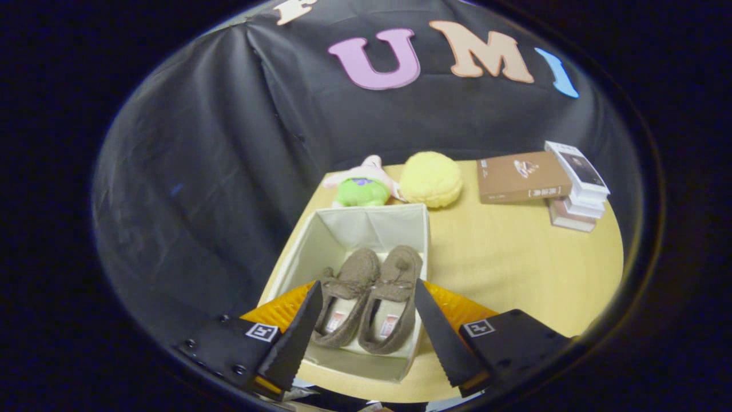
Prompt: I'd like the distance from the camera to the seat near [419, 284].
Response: I can't tell, because I don't see any seat.

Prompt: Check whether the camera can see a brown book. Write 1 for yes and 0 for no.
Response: 1

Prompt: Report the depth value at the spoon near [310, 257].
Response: I'd need a view that shows the spoon, and this one doesn't.

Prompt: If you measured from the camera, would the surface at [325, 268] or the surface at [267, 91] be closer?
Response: The surface at [325, 268] sits closer.

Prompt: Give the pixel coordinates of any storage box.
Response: [298, 257]

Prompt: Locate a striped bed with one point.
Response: No striped bed in view, so I can't say.

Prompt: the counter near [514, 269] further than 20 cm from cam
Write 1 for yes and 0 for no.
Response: 1

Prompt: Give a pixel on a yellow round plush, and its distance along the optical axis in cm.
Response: [430, 178], 41.7 cm

